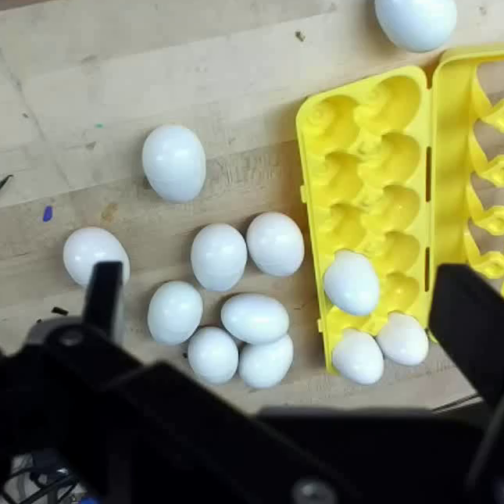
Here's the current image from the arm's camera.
How wide is the egg located at (402,339) where the fingers would close on it? No need to be exact. Reply in plain English.
Answer: 46 mm or so.
What depth would a depth sensor at the camera report for the egg located at (402,339)? No need to be exact. Reply in plain English.
Answer: Somewhere near 529 mm.
